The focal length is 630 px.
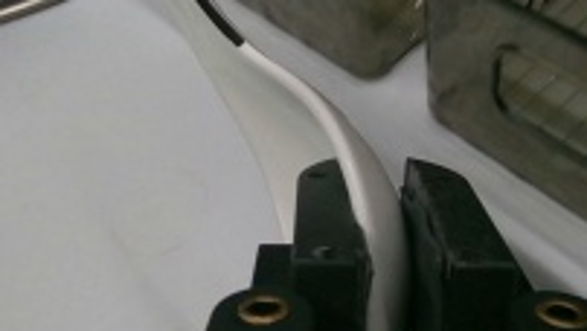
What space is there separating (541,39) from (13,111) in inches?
9.32

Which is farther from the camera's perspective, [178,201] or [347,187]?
[178,201]

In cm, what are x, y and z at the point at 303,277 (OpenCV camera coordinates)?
(0.1, 1.3, 7.3)

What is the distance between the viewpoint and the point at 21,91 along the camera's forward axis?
305 millimetres

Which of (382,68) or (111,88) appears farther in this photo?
(111,88)

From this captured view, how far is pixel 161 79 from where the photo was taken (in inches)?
11.37

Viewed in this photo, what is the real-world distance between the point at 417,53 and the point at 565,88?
61 mm

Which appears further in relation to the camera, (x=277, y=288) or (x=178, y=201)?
(x=178, y=201)

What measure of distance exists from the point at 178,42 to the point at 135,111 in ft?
0.14

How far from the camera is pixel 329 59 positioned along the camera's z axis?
0.27 metres

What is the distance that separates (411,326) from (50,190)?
21.4 cm

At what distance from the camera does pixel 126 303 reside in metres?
0.23

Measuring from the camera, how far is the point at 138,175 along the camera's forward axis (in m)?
0.26

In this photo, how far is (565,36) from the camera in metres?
0.16

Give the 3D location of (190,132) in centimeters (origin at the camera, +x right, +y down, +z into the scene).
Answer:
(-4.3, -1.4, 26.7)

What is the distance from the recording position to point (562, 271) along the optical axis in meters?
0.20

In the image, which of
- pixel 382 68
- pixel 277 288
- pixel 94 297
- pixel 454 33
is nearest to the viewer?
pixel 277 288

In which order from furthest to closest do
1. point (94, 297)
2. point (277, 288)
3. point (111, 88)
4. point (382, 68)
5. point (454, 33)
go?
1. point (111, 88)
2. point (382, 68)
3. point (94, 297)
4. point (454, 33)
5. point (277, 288)

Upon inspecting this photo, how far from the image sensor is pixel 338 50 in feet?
0.85

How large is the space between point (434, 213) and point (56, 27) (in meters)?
0.29

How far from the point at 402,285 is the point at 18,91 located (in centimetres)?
26.8

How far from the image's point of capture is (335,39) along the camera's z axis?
0.835ft

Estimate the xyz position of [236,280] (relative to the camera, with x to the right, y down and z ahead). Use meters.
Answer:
(-0.020, 0.040, 0.222)
